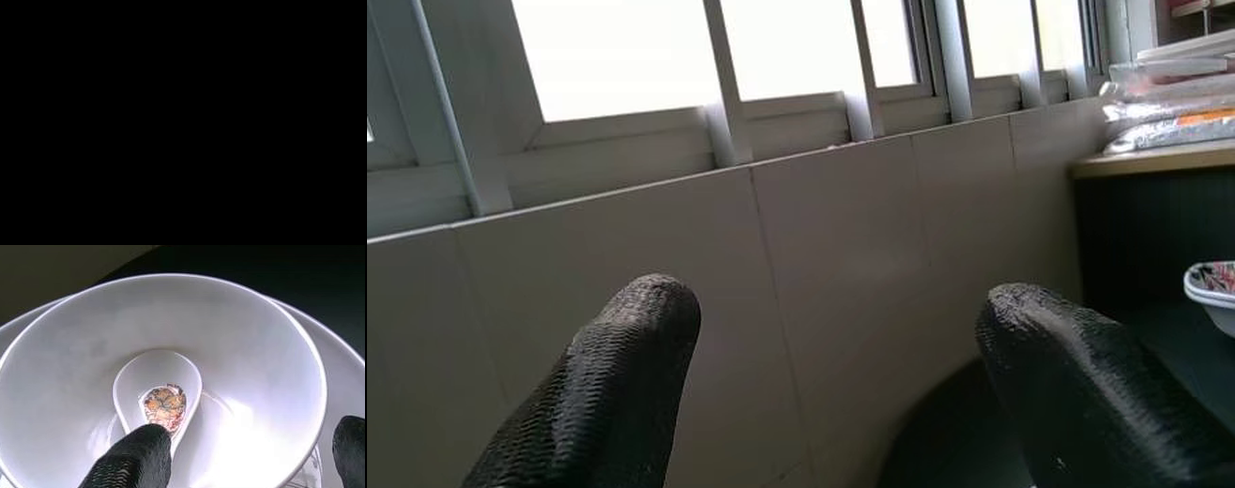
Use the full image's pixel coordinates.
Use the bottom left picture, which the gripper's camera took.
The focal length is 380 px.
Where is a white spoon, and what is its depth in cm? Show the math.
Position in the image: (155, 397)
Opposite edges: (116, 375), (194, 414)
Size in pixels = sqrt((194 - 116)^2 + (414 - 375)^2) = 87 px
Actual size: about 4.0 cm
Distance from the camera = focal length * actual size / size in pixels = 380 * 4.0 / 87 = 17.5 cm
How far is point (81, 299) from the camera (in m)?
0.154
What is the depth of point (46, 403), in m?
0.153
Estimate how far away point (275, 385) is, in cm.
16.0
